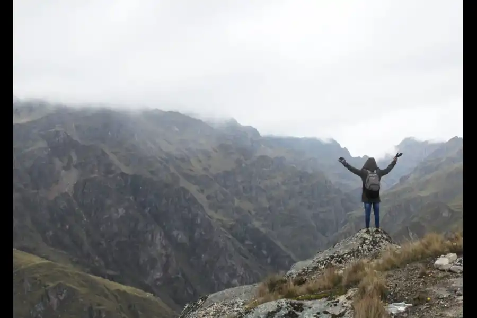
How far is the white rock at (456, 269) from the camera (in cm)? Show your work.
Edges: (449, 268), (462, 270)
True span ≈ 30.5 cm
Span in the image = √((462 - 449)² + (270 - 268)²) = 13 px
Focal length ≈ 380 px
Distance = focal length × true span / span in the image = 380 × 30.5 / 13 = 891.5 cm
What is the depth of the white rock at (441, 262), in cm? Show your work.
Edges: (433, 263), (449, 263)
True span ≈ 38.6 cm
Span in the image = 449 - 433 = 16 px
Distance = focal length × true span / span in the image = 380 × 38.6 / 16 = 916.8 cm
